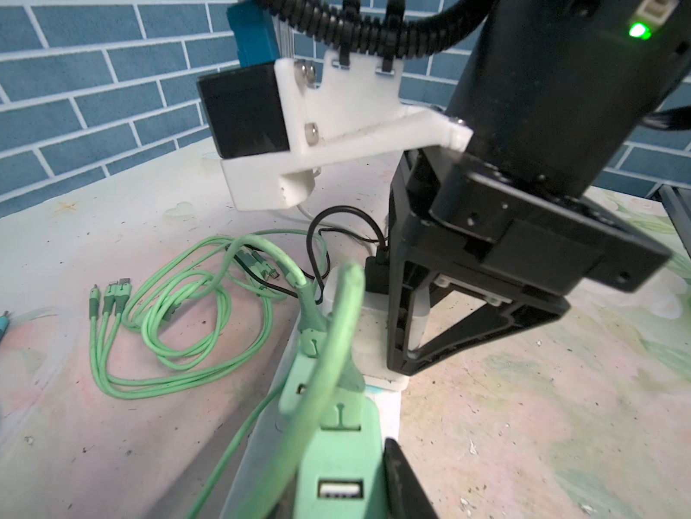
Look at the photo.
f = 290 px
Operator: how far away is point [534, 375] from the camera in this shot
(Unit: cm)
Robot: about 22.2 centimeters
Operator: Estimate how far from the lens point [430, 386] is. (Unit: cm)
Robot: about 20.8 centimeters
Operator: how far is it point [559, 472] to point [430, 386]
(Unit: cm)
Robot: about 8.6 centimeters
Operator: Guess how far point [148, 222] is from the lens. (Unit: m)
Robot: about 0.341 meters
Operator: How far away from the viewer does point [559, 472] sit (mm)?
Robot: about 172 millimeters
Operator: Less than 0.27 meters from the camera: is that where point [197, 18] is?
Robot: no
